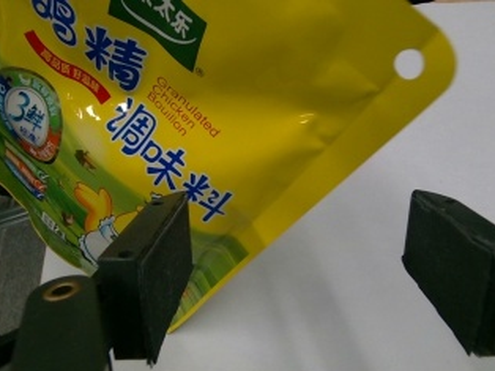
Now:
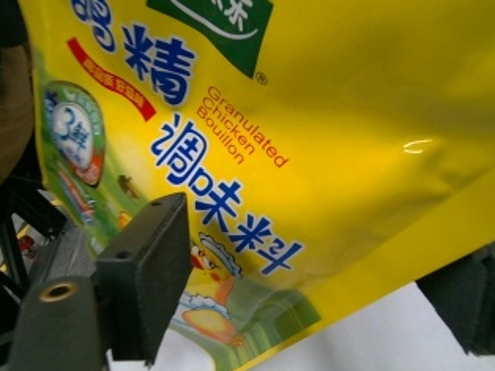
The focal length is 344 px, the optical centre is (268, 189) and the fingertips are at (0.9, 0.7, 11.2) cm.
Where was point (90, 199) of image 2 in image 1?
[43, 175]
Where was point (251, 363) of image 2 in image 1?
[194, 309]
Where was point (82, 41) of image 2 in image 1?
[41, 35]
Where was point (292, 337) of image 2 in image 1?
[227, 275]
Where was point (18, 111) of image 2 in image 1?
out of view
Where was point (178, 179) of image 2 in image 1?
[132, 150]
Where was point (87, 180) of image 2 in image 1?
[42, 157]
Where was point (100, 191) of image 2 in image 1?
[55, 166]
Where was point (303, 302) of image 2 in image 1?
[234, 243]
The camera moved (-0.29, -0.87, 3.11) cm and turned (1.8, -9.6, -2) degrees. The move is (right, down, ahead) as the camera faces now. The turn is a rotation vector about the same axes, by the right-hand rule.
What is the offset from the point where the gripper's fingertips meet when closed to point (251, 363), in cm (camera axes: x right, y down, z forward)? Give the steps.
Same point in image 1: (194, 309)
Lens distortion: small
Corrected for the turn = (194, 309) rotated by (-1.8, 9.6, 2) degrees = (248, 317)
Disparity in y = 317 - 363 = -46 px
Pixels from centre = 317 - 189 = 128 px
Depth = (focal length * move down - pixels from centre * move ahead) / disparity = (344 * (-0.87) - 128 * 3.11) / (-46) = (-299.28 - 398.08) / (-46) = -697.36 / (-46) = 15.2 cm
Right of the camera = (x - centre x) * depth / focal length = (251 - 268) * 15.2 / 344 = -0.8 cm
Down from the camera = (y - centre y) * depth / focal length = (363 - 189) * 15.2 / 344 = 7.7 cm
From the fingertips = (right, down, depth) - fingertips = (-0.8, 7.7, 15.2) - (0.9, 0.7, 11.2) = (-1.7, 7.0, 4.0) cm
If I closed now, would that point be between the fingertips? no
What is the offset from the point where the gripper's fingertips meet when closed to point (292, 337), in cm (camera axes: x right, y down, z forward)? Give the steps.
Same point in image 1: (227, 275)
Lens distortion: small
Corrected for the turn = (227, 275) rotated by (-1.8, 9.6, 2) degrees = (282, 286)
Disparity in y = 286 - 337 = -51 px
Pixels from centre = 286 - 189 = 97 px
Depth = (focal length * move down - pixels from centre * move ahead) / disparity = (344 * (-0.87) - 97 * 3.11) / (-51) = (-299.28 - 301.67) / (-51) = -600.95 / (-51) = 11.8 cm
Right of the camera = (x - centre x) * depth / focal length = (292 - 268) * 11.8 / 344 = 0.8 cm
Down from the camera = (y - centre y) * depth / focal length = (337 - 189) * 11.8 / 344 = 5.1 cm
From the fingertips = (right, down, depth) - fingertips = (0.8, 5.1, 11.8) - (0.9, 0.7, 11.2) = (-0.1, 4.4, 0.6) cm
If I closed now, would that point be between the fingertips? no
